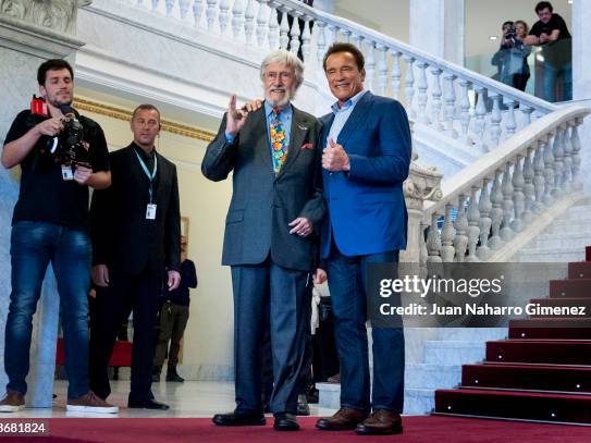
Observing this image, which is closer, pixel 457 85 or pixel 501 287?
pixel 501 287

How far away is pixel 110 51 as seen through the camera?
8.10m

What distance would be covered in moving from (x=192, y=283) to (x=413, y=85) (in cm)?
312

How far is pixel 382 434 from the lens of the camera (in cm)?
337

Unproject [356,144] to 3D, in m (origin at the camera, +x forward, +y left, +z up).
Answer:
(3.67, -0.23, 0.30)

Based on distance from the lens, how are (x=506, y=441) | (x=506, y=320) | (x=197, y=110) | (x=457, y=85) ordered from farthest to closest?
(x=457, y=85), (x=197, y=110), (x=506, y=320), (x=506, y=441)

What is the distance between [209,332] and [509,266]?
18.2 feet

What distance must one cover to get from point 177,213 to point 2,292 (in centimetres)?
106

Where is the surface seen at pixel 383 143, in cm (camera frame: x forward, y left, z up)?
(364, -34, 30)

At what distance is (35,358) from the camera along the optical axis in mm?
4605

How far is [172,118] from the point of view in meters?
9.73

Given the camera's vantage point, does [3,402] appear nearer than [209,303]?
Yes

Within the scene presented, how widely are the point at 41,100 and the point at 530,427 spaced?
2.64 meters

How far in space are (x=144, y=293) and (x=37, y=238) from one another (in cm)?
79

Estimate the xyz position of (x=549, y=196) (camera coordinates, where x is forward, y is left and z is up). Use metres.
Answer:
(7.93, -2.11, 0.21)

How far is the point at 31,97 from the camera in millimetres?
4750

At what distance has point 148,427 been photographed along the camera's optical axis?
3.51 m

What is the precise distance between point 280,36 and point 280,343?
686cm

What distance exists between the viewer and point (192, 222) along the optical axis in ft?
37.9

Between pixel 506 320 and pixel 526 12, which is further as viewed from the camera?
pixel 526 12

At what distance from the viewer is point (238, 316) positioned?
12.1 ft

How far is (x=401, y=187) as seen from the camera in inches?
146

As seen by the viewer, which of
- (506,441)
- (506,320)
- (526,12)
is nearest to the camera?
(506,441)
